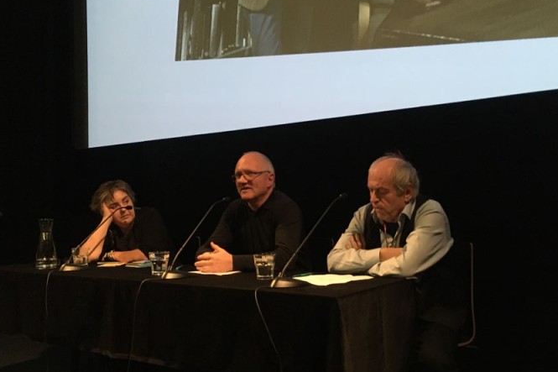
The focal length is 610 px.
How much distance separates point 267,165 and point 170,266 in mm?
729

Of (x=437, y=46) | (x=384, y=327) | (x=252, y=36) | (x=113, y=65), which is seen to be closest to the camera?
(x=384, y=327)

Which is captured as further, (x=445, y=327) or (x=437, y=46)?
(x=437, y=46)

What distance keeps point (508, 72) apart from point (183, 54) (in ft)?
6.85

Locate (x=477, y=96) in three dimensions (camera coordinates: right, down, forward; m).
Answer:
(0.84, -0.38, 2.55)

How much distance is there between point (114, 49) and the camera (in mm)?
4330

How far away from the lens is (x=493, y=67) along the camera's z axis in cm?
250

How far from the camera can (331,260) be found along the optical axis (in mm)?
2263

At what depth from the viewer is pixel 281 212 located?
2.67 meters

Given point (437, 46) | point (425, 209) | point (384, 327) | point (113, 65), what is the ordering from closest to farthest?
point (384, 327), point (425, 209), point (437, 46), point (113, 65)

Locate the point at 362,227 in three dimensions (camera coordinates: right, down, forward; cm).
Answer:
(34, 17, 242)

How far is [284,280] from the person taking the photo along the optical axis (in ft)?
6.11

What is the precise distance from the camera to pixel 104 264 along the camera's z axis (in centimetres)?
277

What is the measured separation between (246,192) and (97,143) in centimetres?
217

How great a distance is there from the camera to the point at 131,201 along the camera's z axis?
3155 millimetres

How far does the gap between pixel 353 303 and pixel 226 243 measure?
4.17 feet

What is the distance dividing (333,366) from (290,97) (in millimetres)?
1886

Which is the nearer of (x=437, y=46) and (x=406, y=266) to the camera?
(x=406, y=266)

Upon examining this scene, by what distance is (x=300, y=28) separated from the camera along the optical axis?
3.16 meters

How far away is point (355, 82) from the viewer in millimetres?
2968

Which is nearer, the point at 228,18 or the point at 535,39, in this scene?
the point at 535,39

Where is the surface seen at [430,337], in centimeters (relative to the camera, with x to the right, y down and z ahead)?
(52, 51, 206)

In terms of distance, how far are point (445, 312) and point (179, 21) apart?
259 centimetres
